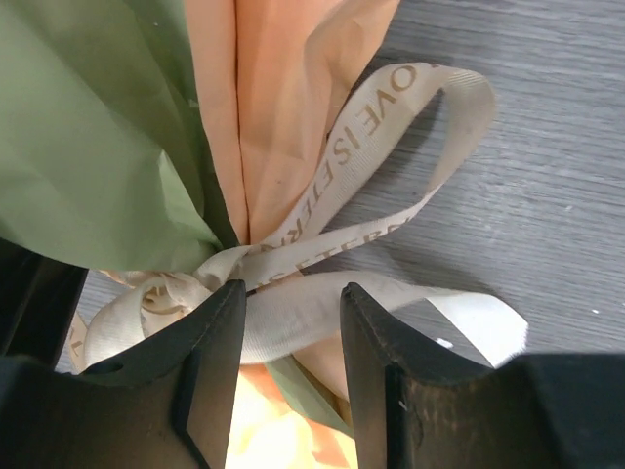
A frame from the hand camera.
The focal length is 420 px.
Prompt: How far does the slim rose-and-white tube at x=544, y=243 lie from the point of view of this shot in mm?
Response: There isn't a slim rose-and-white tube in this view.

